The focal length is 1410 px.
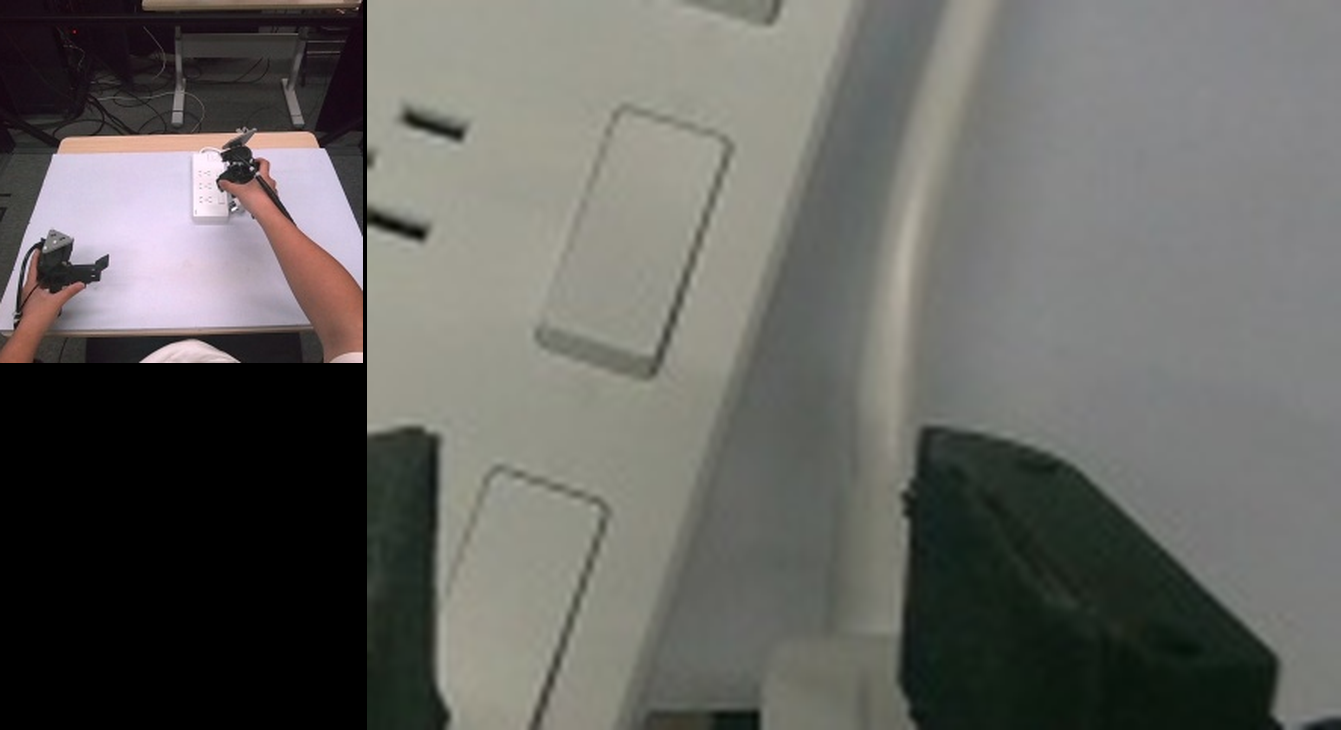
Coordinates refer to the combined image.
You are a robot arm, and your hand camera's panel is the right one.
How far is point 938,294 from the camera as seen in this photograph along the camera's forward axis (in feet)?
0.614

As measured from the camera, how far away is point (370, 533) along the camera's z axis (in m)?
0.083

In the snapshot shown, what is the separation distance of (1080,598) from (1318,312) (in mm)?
120

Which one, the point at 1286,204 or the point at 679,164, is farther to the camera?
the point at 1286,204

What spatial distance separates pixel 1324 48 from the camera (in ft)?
0.664

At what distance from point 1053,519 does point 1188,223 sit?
109 mm

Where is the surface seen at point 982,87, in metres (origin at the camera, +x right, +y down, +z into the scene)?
(0.016, -0.036, 0.195)

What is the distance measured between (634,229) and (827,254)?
1.39 inches

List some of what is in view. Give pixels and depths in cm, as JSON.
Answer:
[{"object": "white three-socket power strip", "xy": [441, 300], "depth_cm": 15.3}]

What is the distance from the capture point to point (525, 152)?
0.158m

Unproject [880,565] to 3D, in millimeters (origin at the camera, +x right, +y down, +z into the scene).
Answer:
(2, 22, 155)

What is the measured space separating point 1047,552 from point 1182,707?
0.014 meters

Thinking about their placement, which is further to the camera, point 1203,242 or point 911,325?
point 1203,242

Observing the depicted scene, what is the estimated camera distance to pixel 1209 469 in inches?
7.36

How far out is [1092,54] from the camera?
198 millimetres

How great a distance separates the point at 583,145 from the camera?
0.159 meters

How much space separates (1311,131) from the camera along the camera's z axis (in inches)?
7.85
